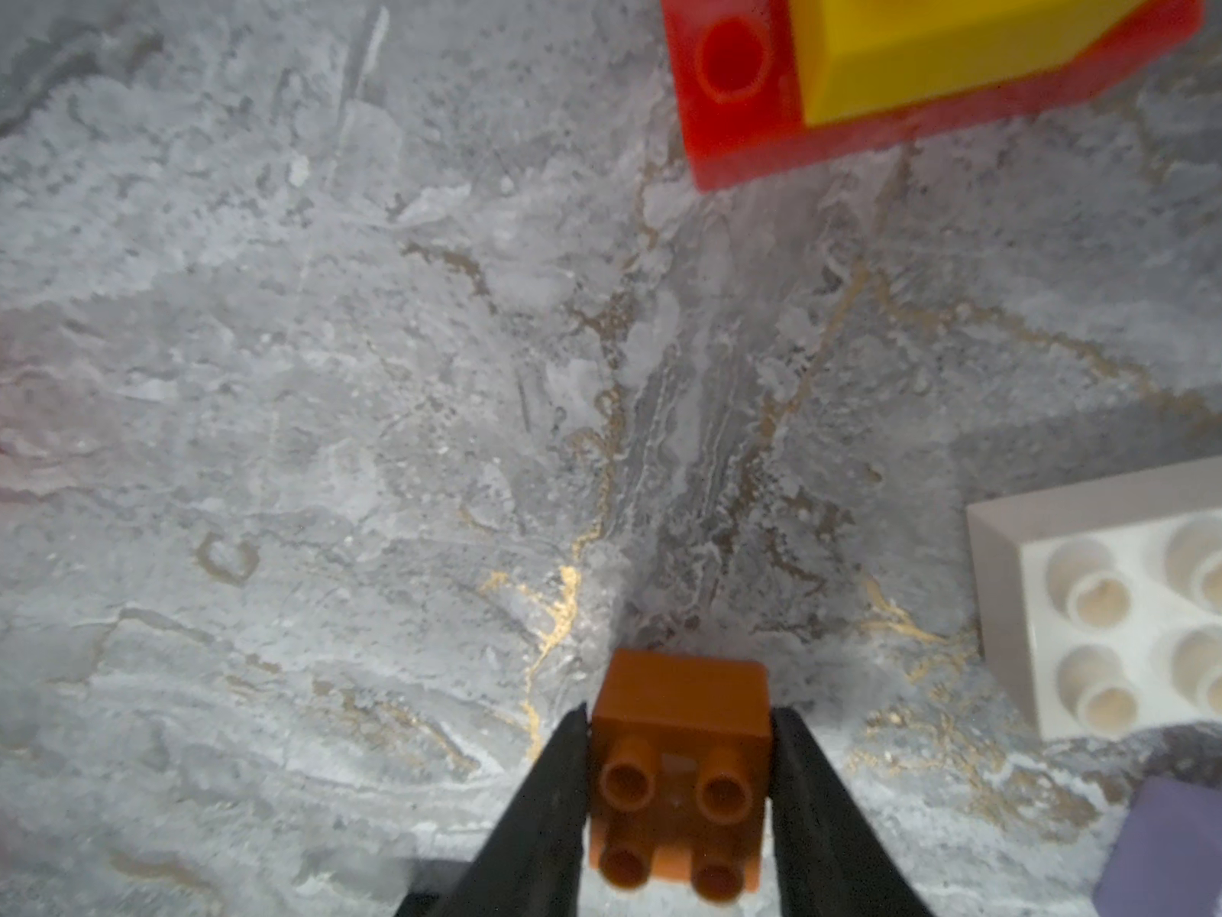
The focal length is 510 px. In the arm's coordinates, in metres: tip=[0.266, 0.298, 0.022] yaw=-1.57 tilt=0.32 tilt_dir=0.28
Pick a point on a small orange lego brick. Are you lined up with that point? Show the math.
Small orange lego brick: pixel (678, 763)
Going straight down, the gripper lands at: (689, 741)
Gap right in the picture ≈ -0.001 m
Gap up in the picture ≈ 0.002 m
Picture right, in the arm's axes = (cos(yaw), sin(yaw)) = (cos(-1.57), sin(-1.57)) = (0.001, -1.000)
Picture up, in the arm's axes = (-sin(yaw), cos(yaw)) = (1.000, 0.001)
Move = gap right × picture right + gap up × picture up = -0.001 × (0.001, -1.000) + 0.002 × (1.000, 0.001) = (0.002, 0.001) m
Goal = tip + move = (0.266, 0.298) + (0.002, 0.001) = (0.268, 0.299) m
Length of the move = √(0.002² + 0.001²) = 0.002 m
Lined up (within 0.02 m)? 0.002 < 0.02, so yes
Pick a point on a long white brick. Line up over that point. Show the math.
Long white brick: pixel (1213, 588)
Going straight down, the gripper lands at: (689, 741)
Gap right in the picture ≈ 0.076 m
Gap up in the picture ≈ 0.036 m
Picture right, in the arm's axes = (cos(yaw), sin(yaw)) = (cos(-1.57), sin(-1.57)) = (0.001, -1.000)
Picture up, in the arm's axes = (-sin(yaw), cos(yaw)) = (1.000, 0.001)
Move = gap right × picture right + gap up × picture up = 0.076 × (0.001, -1.000) + 0.036 × (1.000, 0.001) = (0.036, -0.076) m
Goal = tip + move = (0.266, 0.298) + (0.036, -0.076) = (0.302, 0.222) m
Length of the move = √(0.036² + (-0.076)²) = 0.084 m
Lined up before moving (within 0.02 m)? 0.084 ≥ 0.02, so no
